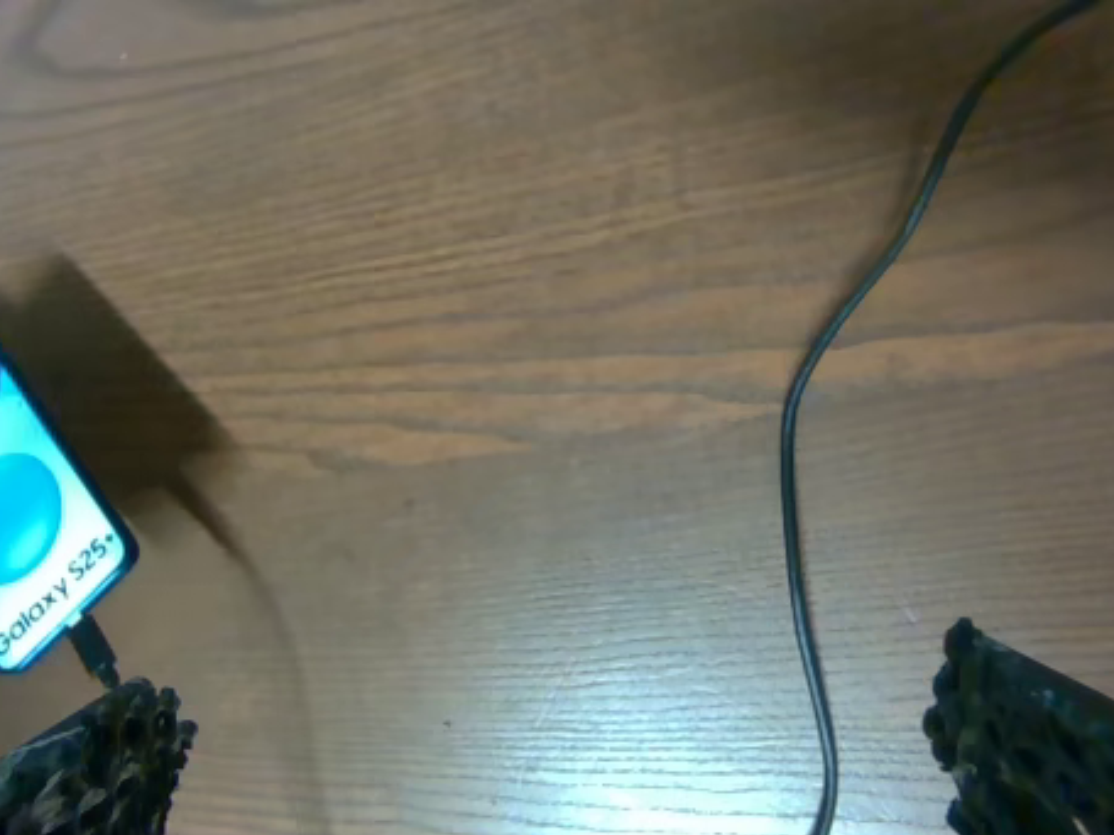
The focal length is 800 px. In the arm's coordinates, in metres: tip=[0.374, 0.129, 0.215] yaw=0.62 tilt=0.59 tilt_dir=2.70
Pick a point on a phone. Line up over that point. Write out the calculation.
Phone: at (28, 539)
Spot straight below the gripper: (706, 569)
Gap right in the image ≈ -0.262 m
Gap up in the image ≈ 0.009 m
Image right, in the arm's axes = (cos(yaw), sin(yaw)) = (cos(0.62), sin(0.62)) = (0.814, 0.581)
Image up, in the arm's axes = (-sin(yaw), cos(yaw)) = (-0.581, 0.814)
Move = gap right * image right + gap up * image up = -0.262 * (0.814, 0.581) + 0.009 * (-0.581, 0.814) = (-0.218, -0.145) m
New position = tip + move = (0.374, 0.129) + (-0.218, -0.145) = (0.156, -0.016) m
Length of the move = sqrt((-0.218)^2 + (-0.145)^2) = 0.262 m
Lined up to begin with (within 0.02 m)? 0.262 >= 0.02, so no
